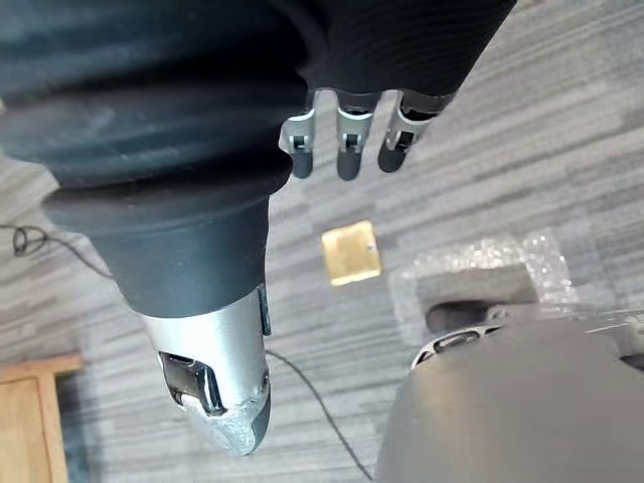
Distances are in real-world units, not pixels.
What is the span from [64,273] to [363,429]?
104.9cm

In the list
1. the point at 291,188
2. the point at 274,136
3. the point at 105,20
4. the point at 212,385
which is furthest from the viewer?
the point at 291,188

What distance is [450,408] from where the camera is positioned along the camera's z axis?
17.9 cm

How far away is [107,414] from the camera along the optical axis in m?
0.860

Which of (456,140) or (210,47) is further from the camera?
(456,140)

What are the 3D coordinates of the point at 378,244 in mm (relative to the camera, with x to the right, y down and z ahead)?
(136, -17, 637)

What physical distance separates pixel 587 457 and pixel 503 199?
0.542 metres

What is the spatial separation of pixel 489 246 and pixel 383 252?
0.631 ft

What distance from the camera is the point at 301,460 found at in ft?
2.139

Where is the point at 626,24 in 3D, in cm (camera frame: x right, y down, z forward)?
(57.0, -41.4, 52.9)

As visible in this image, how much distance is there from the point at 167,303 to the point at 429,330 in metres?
0.592

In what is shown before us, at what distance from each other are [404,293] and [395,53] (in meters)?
0.576

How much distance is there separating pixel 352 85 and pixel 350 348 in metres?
0.613

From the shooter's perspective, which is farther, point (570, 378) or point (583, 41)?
point (583, 41)

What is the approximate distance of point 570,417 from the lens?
0.136 m

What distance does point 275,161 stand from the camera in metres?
0.063

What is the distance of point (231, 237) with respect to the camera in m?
0.064

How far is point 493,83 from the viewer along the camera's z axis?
23.40 inches

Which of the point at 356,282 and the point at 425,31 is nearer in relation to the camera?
the point at 425,31

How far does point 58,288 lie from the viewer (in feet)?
3.319

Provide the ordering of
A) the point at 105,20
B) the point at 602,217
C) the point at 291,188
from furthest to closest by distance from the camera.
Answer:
the point at 291,188, the point at 602,217, the point at 105,20

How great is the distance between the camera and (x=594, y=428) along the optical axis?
12.6 centimetres

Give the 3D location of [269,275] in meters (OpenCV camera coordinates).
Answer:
(-0.106, 0.055, 0.727)
